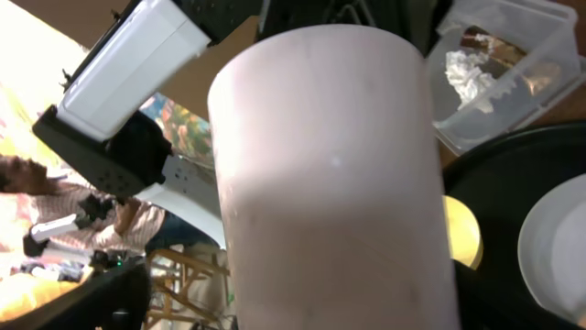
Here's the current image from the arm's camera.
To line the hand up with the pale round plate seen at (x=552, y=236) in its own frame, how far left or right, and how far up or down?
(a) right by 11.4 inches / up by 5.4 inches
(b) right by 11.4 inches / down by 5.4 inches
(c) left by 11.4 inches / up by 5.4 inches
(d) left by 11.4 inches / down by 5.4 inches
b
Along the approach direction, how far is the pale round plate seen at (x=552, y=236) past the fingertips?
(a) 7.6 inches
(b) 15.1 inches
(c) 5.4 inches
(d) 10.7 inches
a
